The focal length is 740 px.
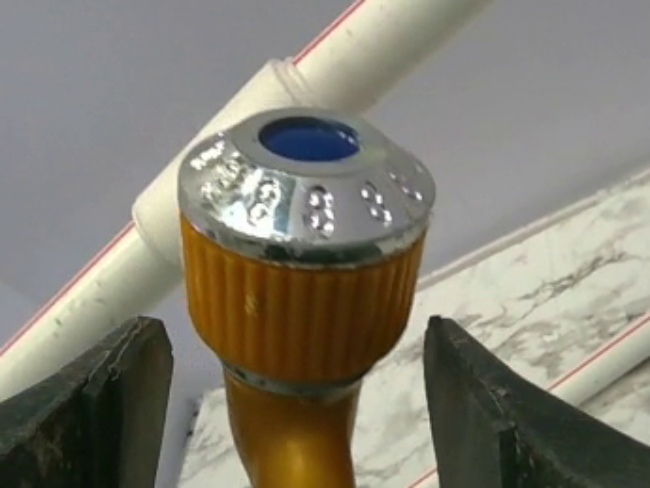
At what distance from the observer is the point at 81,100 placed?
0.689m

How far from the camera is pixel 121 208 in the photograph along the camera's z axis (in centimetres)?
78.4

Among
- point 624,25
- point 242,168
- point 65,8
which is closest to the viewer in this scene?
point 242,168

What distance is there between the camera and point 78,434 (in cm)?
9.6

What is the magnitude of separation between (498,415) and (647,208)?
592 mm

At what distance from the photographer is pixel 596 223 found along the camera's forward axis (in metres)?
0.659

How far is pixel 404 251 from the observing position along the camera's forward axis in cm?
10.9

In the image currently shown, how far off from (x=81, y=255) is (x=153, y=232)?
0.671 m

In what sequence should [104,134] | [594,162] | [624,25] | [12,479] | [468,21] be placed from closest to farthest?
[12,479]
[468,21]
[624,25]
[594,162]
[104,134]

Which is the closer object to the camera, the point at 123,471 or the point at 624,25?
the point at 123,471

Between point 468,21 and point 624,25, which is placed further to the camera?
point 624,25

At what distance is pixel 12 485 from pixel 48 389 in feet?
0.097

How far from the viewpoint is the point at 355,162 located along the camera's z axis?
0.113 meters

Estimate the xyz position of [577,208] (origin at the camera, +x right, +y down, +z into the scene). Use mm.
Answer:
(236, -33, 689)

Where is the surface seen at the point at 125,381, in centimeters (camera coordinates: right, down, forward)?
(-3.2, 2.2, 11.7)

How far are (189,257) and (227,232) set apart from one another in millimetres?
13

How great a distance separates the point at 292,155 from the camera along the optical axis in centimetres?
11.5

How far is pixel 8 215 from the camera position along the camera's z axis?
81.3 cm

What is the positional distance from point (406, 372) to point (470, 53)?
30.5cm

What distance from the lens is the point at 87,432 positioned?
0.325 feet

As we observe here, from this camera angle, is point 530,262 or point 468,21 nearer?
point 468,21

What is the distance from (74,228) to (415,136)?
39.5 centimetres

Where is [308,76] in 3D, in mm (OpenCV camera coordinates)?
(-5, -45, 198)
